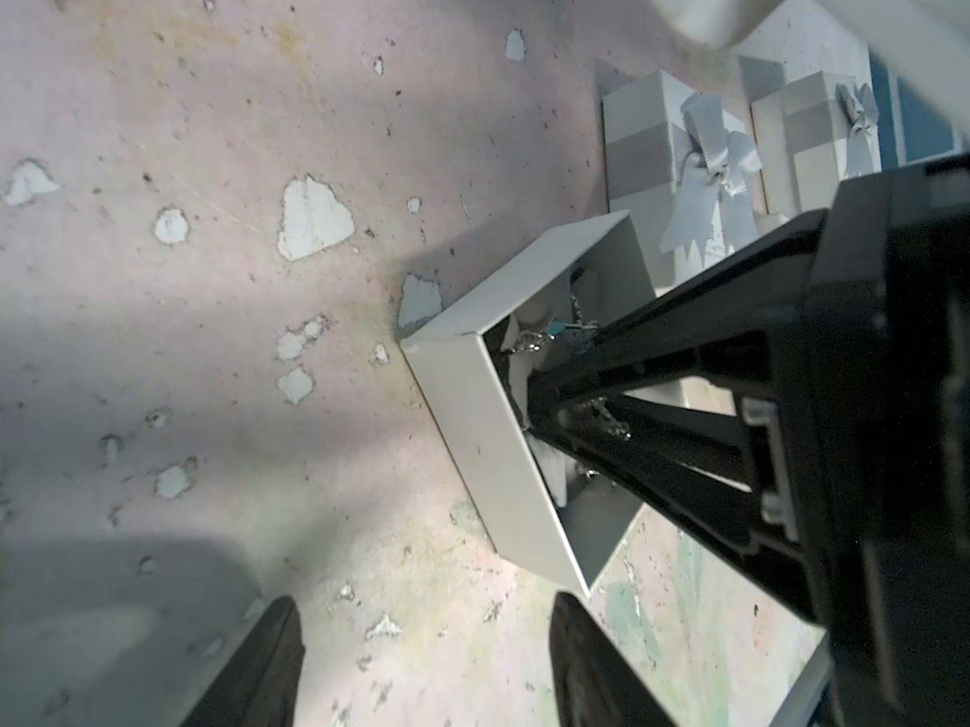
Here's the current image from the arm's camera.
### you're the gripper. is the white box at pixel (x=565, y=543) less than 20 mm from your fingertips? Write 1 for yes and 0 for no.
0

